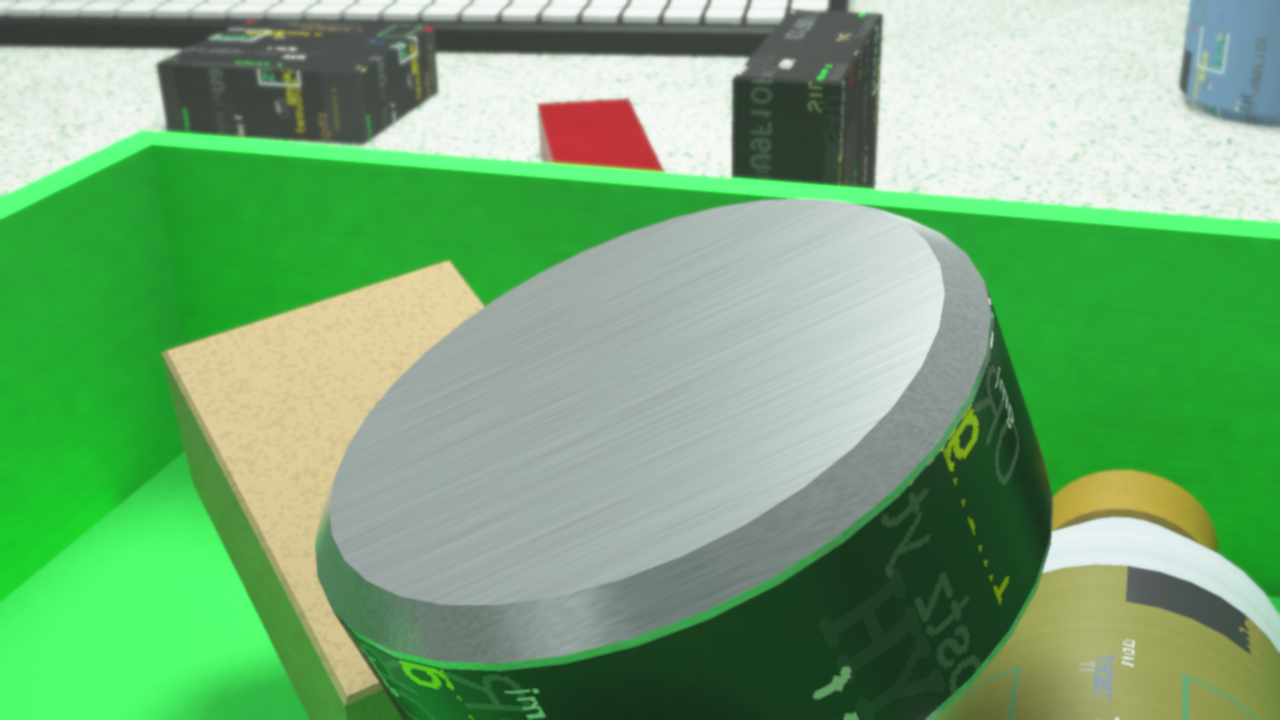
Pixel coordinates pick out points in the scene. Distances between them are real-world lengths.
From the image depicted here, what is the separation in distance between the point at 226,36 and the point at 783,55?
1.018 feet

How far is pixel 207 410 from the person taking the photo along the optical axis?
23.9cm

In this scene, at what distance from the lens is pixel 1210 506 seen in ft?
0.93

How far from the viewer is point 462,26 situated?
0.70 m

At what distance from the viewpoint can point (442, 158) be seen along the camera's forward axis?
12.25 inches

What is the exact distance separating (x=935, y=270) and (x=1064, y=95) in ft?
1.57

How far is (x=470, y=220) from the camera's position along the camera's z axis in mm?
308

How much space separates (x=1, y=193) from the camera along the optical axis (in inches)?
20.96

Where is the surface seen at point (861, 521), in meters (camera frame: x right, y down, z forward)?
(0.021, 0.015, 0.144)

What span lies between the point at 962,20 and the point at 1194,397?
0.50 metres

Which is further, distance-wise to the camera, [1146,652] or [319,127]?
[319,127]

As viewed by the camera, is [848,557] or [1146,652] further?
[1146,652]

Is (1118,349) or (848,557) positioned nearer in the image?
(848,557)

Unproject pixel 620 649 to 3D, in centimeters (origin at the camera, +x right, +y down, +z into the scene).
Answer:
(-0.2, 2.8, 14.3)

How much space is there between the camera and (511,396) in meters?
0.18

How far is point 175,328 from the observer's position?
1.119 ft

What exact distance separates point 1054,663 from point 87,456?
0.689 feet

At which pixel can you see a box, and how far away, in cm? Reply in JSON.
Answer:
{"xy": [299, 81], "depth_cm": 57.0}
